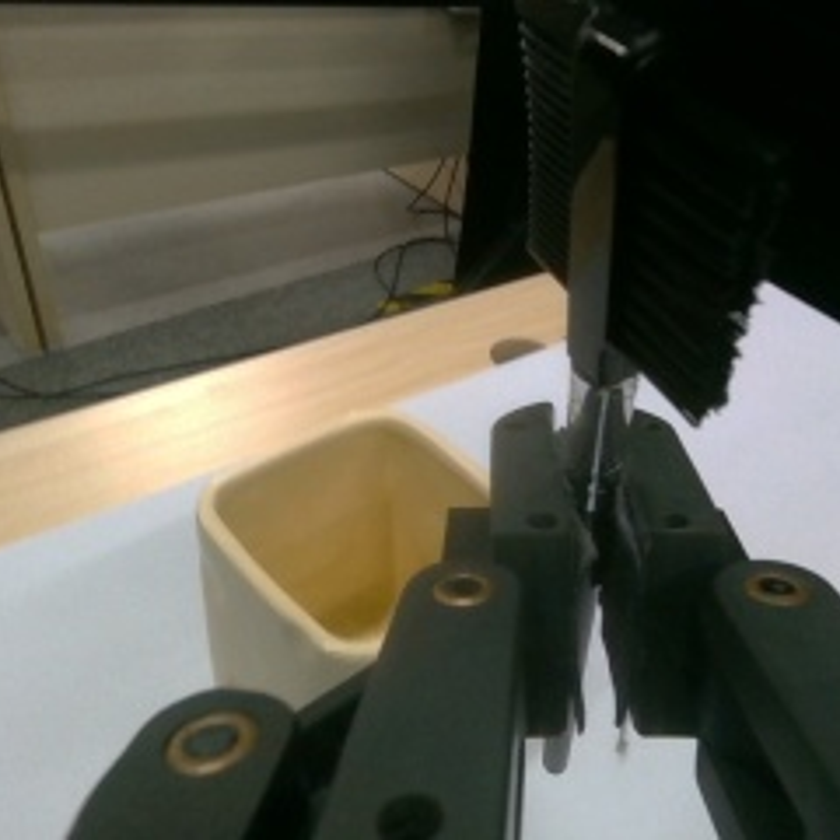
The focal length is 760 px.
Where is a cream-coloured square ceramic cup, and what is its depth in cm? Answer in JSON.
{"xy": [327, 516], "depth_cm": 27.0}
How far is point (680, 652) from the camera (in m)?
0.080
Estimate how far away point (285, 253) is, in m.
1.797
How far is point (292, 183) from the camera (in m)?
1.594
